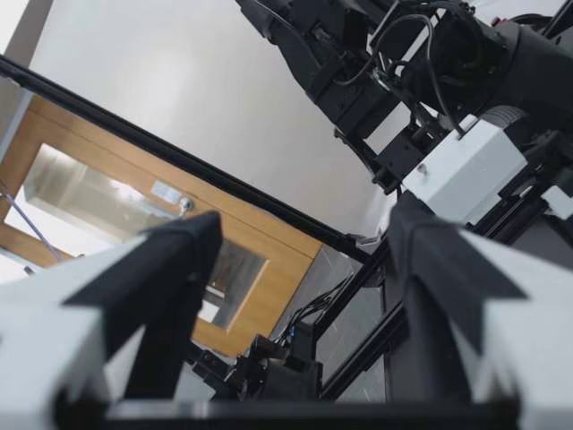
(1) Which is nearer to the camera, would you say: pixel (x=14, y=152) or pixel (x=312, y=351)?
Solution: Pixel (x=312, y=351) is closest.
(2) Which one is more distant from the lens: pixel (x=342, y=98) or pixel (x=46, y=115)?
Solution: The farther one is pixel (x=46, y=115).
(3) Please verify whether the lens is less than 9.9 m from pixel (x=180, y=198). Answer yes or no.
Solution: yes
